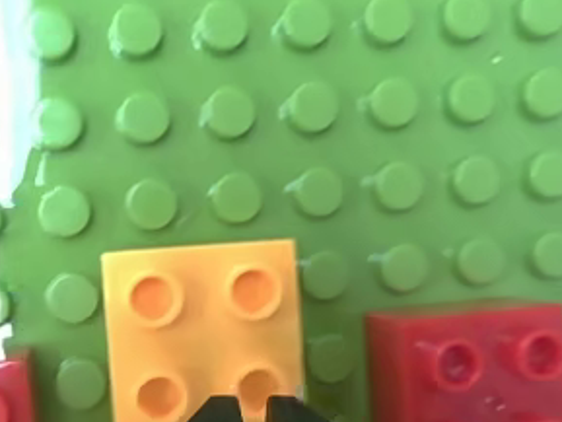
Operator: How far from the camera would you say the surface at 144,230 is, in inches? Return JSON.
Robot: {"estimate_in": 5.7}
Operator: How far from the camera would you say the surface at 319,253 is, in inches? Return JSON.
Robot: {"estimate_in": 5.9}
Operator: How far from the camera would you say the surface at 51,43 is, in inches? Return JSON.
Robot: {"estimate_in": 5.5}
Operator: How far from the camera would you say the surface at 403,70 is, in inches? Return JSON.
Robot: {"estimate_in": 6.2}
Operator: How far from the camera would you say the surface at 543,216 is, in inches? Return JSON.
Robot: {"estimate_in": 6.5}
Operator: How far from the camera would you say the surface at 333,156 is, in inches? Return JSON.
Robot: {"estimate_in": 6.1}
